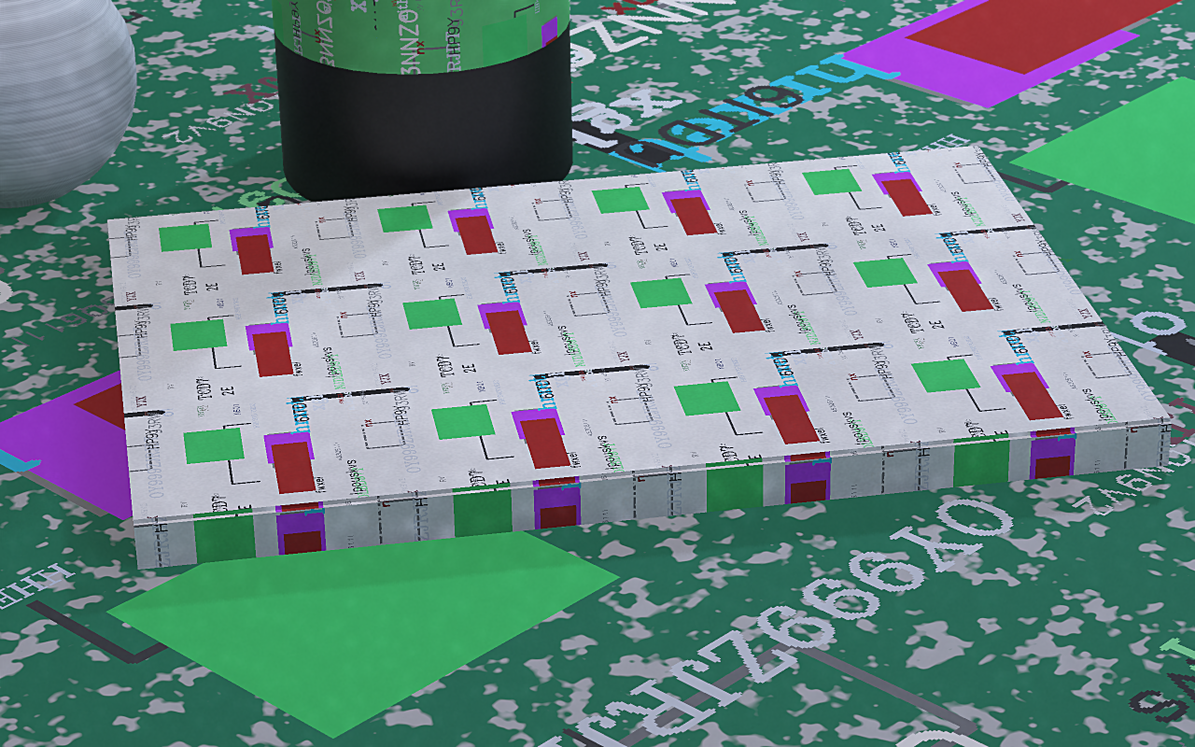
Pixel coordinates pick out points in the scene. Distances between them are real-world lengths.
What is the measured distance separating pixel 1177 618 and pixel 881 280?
141mm

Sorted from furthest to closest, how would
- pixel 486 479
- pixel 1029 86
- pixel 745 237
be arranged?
pixel 1029 86 > pixel 745 237 > pixel 486 479

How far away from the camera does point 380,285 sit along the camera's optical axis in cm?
74.7

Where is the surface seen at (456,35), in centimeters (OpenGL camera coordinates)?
(-3.5, 8.3, -78.3)

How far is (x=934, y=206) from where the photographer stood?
781mm

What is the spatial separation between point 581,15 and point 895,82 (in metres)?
0.10

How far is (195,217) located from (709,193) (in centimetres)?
12.7

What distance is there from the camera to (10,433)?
27.89 inches

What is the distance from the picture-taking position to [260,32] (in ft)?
3.03

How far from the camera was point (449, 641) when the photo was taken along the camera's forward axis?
0.63 metres

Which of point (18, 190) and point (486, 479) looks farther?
point (18, 190)

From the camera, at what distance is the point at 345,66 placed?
31.09 inches

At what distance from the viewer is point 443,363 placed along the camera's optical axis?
0.71 meters

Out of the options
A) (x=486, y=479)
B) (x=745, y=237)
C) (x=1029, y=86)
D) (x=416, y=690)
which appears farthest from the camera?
(x=1029, y=86)

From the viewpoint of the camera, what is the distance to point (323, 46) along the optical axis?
0.79 m

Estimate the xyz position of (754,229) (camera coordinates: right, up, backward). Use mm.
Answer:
(38, 35, -771)

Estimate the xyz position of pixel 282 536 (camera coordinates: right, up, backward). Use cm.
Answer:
(-6.5, -3.4, -65.7)

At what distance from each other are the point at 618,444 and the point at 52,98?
0.19m

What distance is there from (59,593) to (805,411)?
0.535 feet

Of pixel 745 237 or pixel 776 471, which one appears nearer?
pixel 776 471

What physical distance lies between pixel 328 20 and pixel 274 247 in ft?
0.20

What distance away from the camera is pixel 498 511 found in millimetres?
663

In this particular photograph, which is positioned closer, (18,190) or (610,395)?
(610,395)
